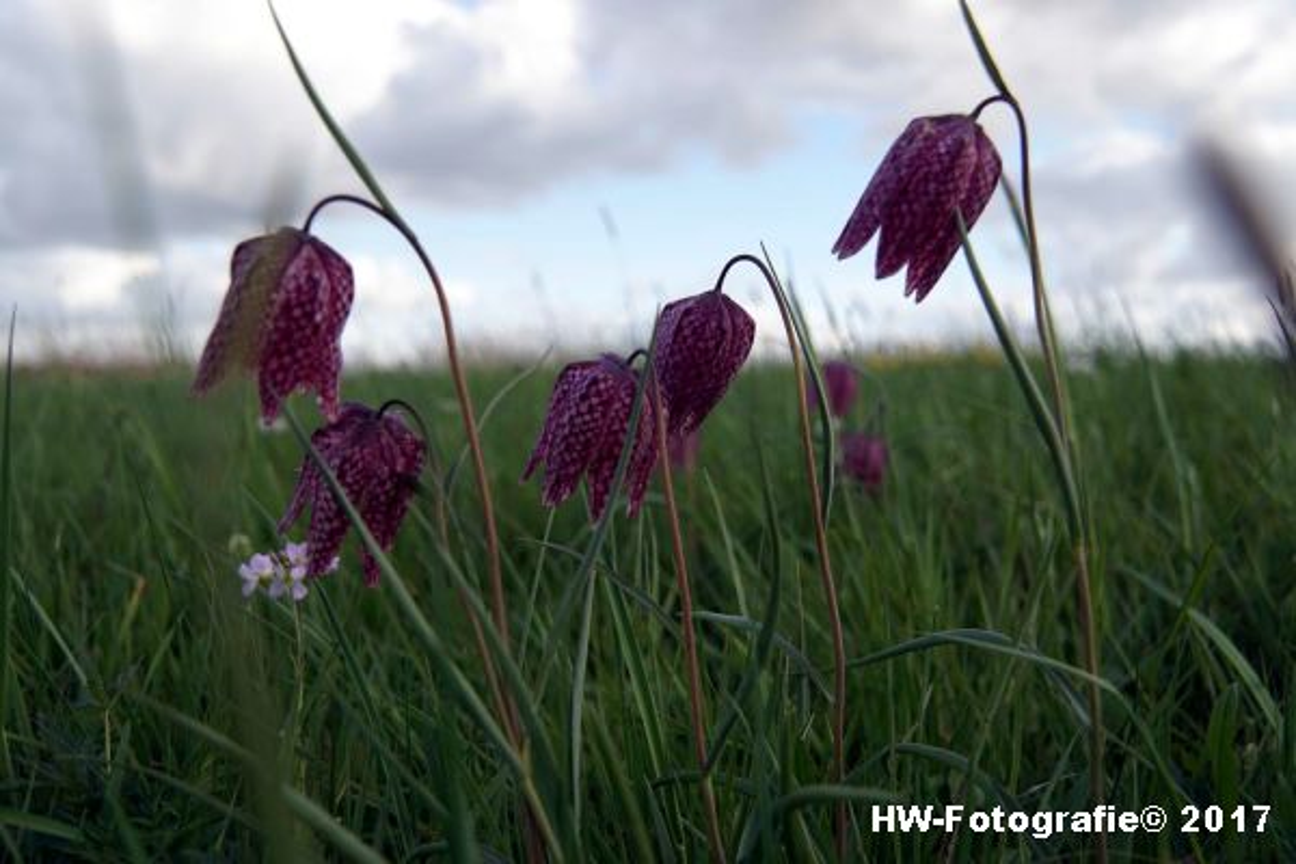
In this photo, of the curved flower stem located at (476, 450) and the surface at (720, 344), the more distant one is the surface at (720, 344).
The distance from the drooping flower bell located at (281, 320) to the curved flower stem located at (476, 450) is 0.061 m.
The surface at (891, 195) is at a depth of 0.464 m.
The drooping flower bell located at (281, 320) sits 0.417 m from the camera.
